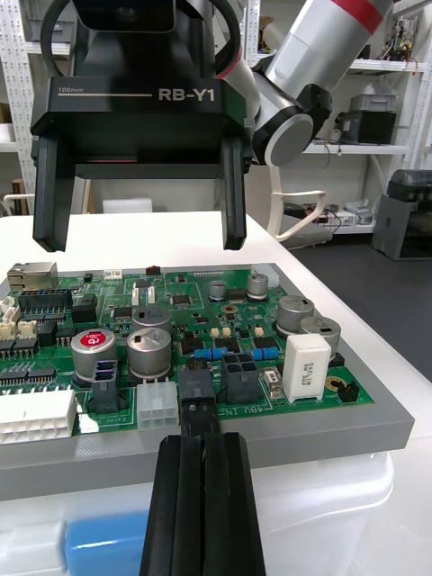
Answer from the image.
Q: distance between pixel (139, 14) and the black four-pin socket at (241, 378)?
151 millimeters
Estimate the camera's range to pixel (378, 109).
2783 millimeters
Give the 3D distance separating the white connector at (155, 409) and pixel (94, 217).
973 millimeters
